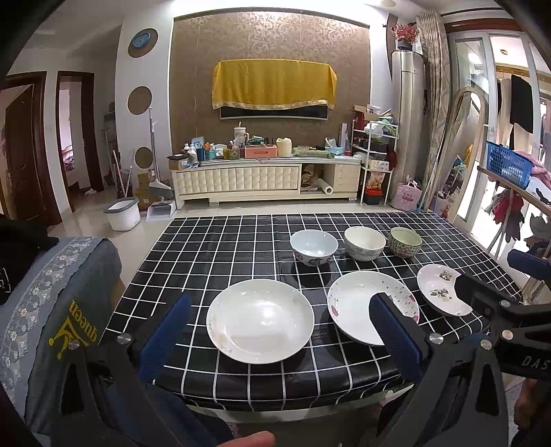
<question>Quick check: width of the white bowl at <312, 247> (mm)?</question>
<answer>107 mm</answer>
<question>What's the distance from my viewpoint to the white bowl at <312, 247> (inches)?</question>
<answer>20.2 in</answer>
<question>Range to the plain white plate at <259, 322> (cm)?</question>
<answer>33.8 cm</answer>
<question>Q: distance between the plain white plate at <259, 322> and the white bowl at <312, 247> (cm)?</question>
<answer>24.1 cm</answer>
